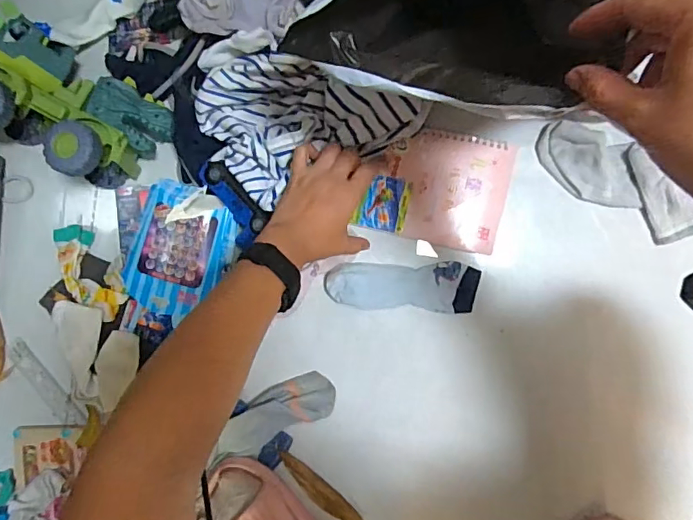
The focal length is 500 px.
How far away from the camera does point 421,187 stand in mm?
599

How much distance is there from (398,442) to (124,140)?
1.595 feet

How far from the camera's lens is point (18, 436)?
23.76 inches

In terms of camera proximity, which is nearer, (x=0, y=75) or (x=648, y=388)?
(x=0, y=75)

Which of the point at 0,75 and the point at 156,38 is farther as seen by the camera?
the point at 156,38

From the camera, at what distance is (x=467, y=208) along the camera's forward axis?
0.60 meters

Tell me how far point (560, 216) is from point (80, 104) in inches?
22.31

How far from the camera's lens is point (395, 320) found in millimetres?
607

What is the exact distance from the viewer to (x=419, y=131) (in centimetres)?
58.7

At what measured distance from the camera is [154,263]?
554mm

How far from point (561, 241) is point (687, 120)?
401 mm

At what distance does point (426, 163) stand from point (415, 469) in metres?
0.37

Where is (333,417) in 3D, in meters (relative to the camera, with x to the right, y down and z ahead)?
(-0.018, 0.193, 0.617)

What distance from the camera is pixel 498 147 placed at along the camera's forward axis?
60.4 cm

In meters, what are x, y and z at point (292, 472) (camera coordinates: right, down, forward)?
(-0.068, 0.260, 0.611)

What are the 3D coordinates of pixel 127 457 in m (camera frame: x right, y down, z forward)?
(-0.123, 0.111, 0.269)

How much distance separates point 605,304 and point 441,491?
0.962ft

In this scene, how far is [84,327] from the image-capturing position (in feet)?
1.91

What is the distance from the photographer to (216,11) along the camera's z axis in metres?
0.52

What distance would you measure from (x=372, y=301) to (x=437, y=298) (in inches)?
2.99
